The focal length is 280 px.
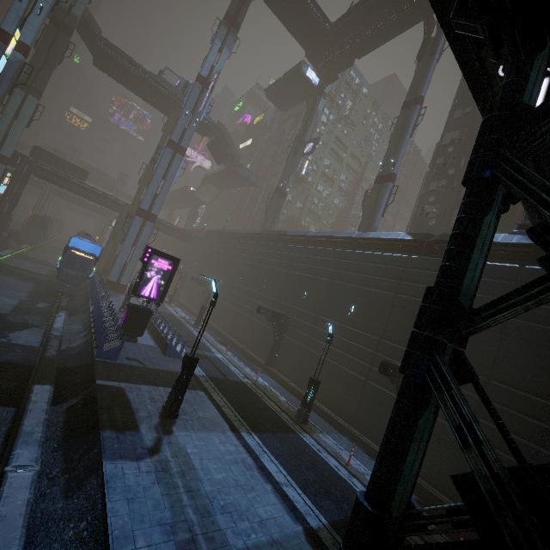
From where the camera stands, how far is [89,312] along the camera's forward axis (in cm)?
2064

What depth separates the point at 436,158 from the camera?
31.2 meters

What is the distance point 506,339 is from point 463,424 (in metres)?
14.0

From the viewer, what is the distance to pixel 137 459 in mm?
7996

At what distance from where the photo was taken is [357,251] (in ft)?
73.2

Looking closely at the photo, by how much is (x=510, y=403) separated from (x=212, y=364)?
16.5 meters

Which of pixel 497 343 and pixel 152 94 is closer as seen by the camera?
pixel 497 343

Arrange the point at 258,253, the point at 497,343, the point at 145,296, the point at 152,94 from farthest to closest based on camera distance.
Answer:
the point at 152,94 → the point at 258,253 → the point at 145,296 → the point at 497,343

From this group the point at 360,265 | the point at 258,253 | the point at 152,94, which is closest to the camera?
the point at 360,265

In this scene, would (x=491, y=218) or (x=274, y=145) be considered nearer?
(x=491, y=218)

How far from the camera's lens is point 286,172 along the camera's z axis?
4278 cm

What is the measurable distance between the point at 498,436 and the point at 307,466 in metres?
8.92

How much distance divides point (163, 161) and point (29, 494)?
33.1 meters

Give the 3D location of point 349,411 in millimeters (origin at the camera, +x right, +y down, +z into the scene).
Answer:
(4954, 9078, 18328)

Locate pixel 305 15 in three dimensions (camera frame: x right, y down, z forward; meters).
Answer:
(3.92, -33.33, 35.38)

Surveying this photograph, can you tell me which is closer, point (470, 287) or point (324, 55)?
point (470, 287)

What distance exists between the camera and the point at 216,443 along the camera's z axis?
10.3 meters

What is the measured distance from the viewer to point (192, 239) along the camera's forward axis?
5453 cm

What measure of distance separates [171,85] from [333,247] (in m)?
38.6

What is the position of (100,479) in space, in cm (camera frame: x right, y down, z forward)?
(-449, 524, 706)

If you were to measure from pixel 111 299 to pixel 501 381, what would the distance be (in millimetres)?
30795

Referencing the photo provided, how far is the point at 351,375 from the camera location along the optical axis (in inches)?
743

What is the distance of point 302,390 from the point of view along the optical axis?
2147 cm
